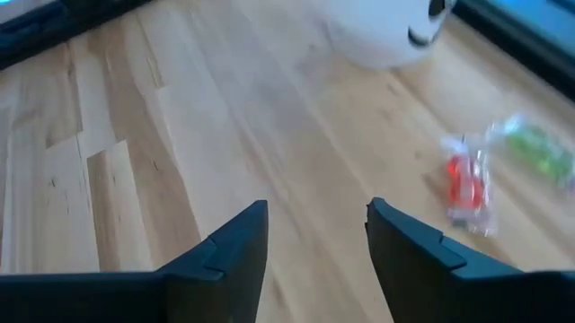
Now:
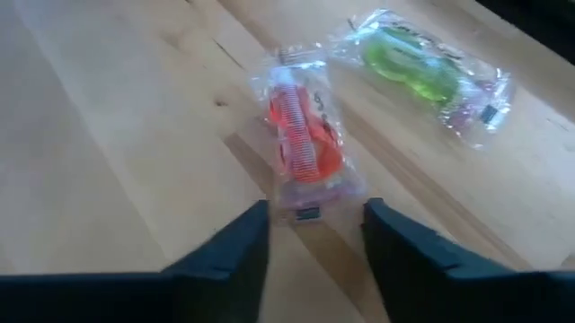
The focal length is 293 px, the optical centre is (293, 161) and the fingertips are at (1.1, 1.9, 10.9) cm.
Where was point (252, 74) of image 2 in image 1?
[439, 144]
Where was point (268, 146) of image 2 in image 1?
[445, 183]
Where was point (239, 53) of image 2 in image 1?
[429, 129]
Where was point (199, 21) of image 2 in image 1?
[401, 106]
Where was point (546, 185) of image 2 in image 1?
out of view
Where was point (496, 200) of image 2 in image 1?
out of view
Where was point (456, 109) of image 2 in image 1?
[569, 182]
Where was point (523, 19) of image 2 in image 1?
out of view
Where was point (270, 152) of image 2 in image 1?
[446, 187]
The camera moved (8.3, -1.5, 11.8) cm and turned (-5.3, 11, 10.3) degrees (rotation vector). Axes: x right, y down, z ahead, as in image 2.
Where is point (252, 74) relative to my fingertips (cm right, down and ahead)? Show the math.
In image 1: (439, 144)
Lens distortion: small
Corrected for the turn = (439, 144) rotated by (5.3, -11, -10.3) degrees = (369, 99)
Parallax in x = 369 − 252 = 117 px
Pixels from centre = 369 − 293 = 76 px
Depth = (focal length × move right − pixels from centre × move ahead) / parallax = (293 × 8.3 − 76 × 11.8) / 117 = (2431.9 − 896.8) / 117 = 1535.1 / 117 = 13.1 cm
Right of the camera = (x − centre x) × depth / focal length = (252 − 293) × 13.1 / 293 = -1.8 cm
Down from the camera = (y − centre y) × depth / focal length = (74 − 161) × 13.1 / 293 = -3.9 cm
From the fingertips = (right, down, depth) − fingertips = (-1.8, -3.9, 13.1) − (1.1, 1.9, 10.9) = (-2.9, -5.8, 2.2) cm
Between the fingers? no
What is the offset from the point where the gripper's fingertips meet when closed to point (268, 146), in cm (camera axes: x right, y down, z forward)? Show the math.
In image 1: (445, 183)
Lens distortion: small
Corrected for the turn = (445, 183) rotated by (5.3, -11, -10.3) degrees = (379, 135)
Parallax in x = 379 − 268 = 111 px
Pixels from centre = 379 − 293 = 86 px
Depth = (focal length × move right − pixels from centre × move ahead) / parallax = (293 × 8.3 − 86 × 11.8) / 111 = (2431.9 − 1014.8) / 111 = 1417.1 / 111 = 12.8 cm
Right of the camera = (x − centre x) × depth / focal length = (268 − 293) × 12.8 / 293 = -1.1 cm
Down from the camera = (y − centre y) × depth / focal length = (146 − 161) × 12.8 / 293 = -0.7 cm
From the fingertips = (right, down, depth) − fingertips = (-1.1, -0.7, 12.8) − (1.1, 1.9, 10.9) = (-2.2, -2.6, 1.9) cm
Between the fingers? no
